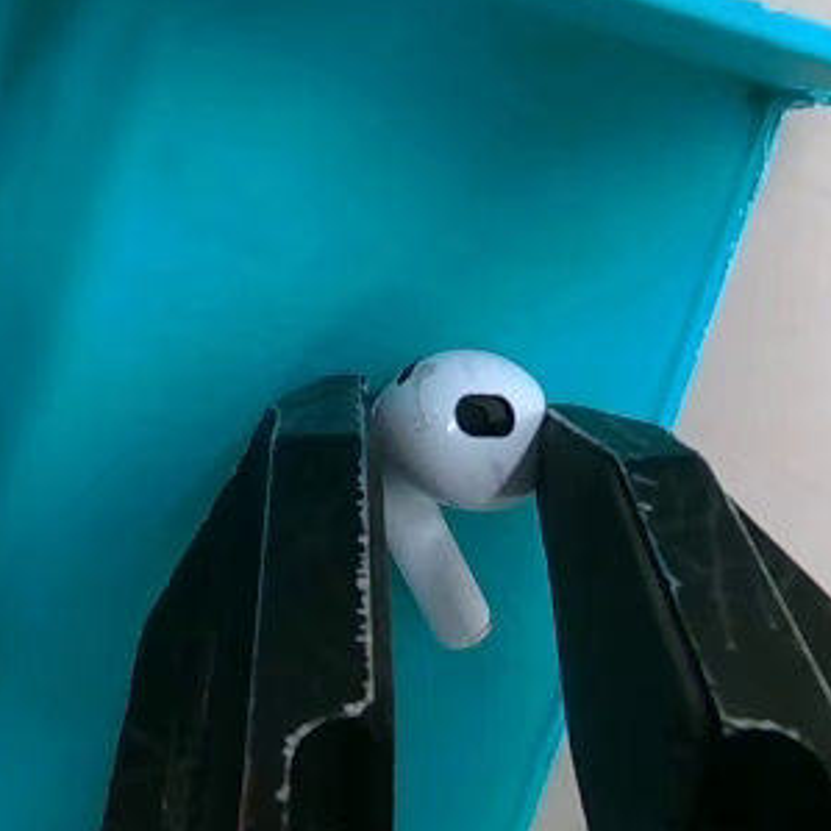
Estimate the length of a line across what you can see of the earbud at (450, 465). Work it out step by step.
Real size ≈ 2.6 cm
Edges: (427, 617), (468, 350)
Size in pixels = √((468 - 427)² + (617 - 350)²) = 270 px
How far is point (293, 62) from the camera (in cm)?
10.3
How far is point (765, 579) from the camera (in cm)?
7.0
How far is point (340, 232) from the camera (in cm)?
10.8
